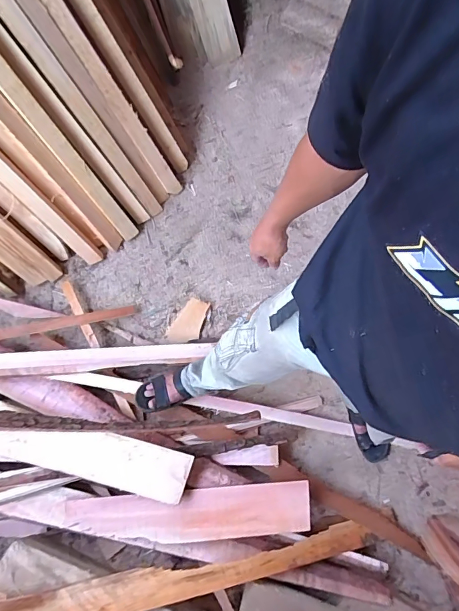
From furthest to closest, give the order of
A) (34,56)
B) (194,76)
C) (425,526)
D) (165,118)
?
(194,76) → (165,118) → (425,526) → (34,56)

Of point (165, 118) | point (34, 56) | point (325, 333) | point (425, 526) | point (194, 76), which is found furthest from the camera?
point (194, 76)

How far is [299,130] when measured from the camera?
1.63 meters

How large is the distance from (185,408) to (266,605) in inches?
21.29

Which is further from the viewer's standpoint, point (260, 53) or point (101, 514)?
point (260, 53)

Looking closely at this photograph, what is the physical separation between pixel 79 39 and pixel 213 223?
681 mm

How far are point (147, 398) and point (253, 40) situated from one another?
1.47m

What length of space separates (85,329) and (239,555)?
2.643 feet

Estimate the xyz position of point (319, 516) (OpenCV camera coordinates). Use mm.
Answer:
(269, 618, 1236)

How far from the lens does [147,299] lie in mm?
1423

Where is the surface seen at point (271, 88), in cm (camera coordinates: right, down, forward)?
(17.4, -90.1, 164.2)

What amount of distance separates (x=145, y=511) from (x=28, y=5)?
4.437 feet

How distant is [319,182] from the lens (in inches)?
19.65

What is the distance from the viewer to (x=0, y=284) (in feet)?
4.60

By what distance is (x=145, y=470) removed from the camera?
44.60 inches

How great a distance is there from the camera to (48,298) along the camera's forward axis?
143.6 cm

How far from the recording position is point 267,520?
113.5 cm

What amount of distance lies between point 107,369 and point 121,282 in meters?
0.31

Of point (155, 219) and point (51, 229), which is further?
point (155, 219)

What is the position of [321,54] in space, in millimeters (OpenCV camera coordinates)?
(374, -1025, 1592)

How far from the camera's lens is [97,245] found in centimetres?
142.5

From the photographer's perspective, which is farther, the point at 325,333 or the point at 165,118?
the point at 165,118

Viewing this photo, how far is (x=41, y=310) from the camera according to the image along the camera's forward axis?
141.8cm
